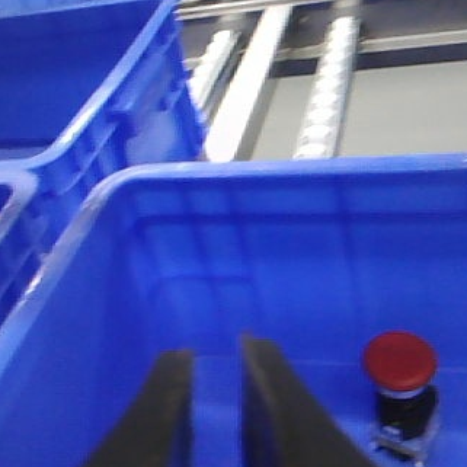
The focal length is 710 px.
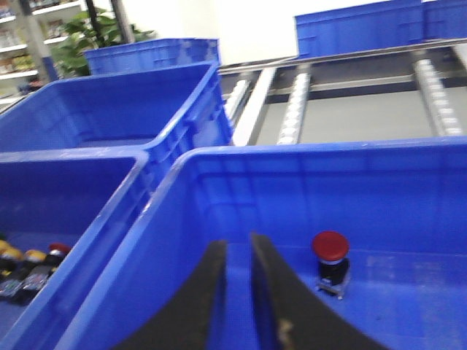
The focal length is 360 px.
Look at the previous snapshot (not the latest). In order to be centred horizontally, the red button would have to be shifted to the left.
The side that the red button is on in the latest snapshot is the right.
